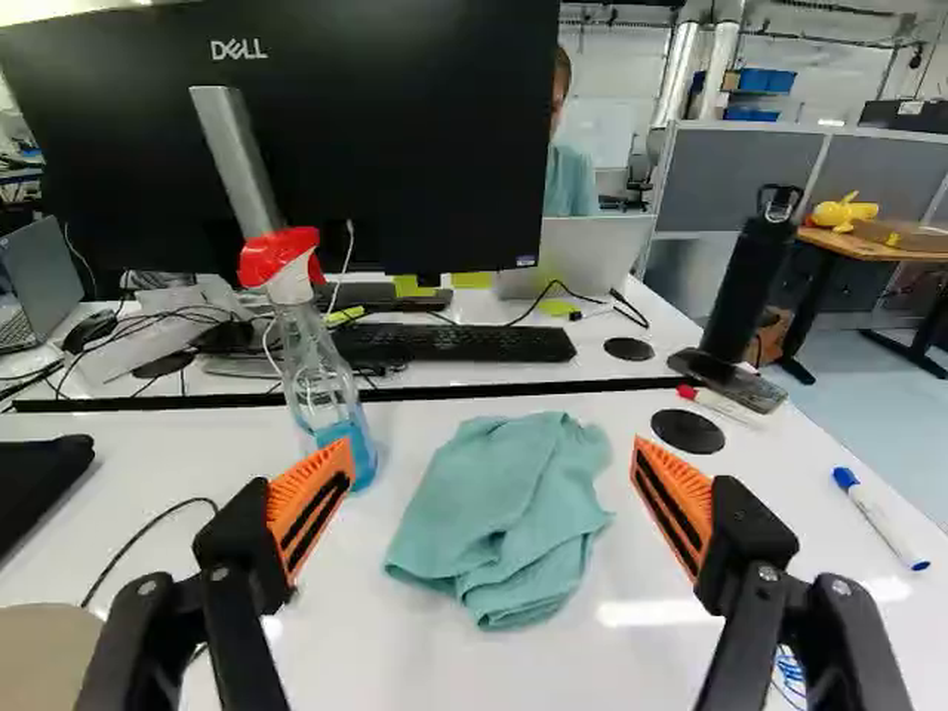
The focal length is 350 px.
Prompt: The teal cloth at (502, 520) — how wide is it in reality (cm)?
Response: It's about 18.2cm across.

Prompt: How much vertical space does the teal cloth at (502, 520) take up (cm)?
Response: It stands 3.2cm high.

